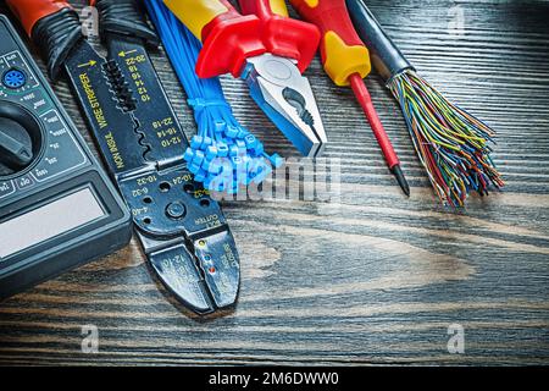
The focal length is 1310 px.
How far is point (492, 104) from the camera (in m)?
0.557
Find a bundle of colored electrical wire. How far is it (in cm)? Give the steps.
Pixel: (447, 139)
Edge pixels: (401, 72), (483, 194)
Span in pixels = √((483 - 401)² + (194 - 72)²) = 147 px
True span ≈ 5.9 cm
Depth = focal length × true span / span in pixels = 1310 × 5.9 / 147 = 52.6 cm
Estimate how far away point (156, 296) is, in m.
0.482
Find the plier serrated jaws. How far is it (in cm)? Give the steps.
Pixel: (287, 100)
Edge pixels: (256, 56), (321, 152)
Span in pixels = √((321 - 256)² + (152 - 56)²) = 116 px
True span ≈ 4.6 cm
Depth = focal length × true span / span in pixels = 1310 × 4.6 / 116 = 51.9 cm
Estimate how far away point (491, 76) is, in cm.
56.6
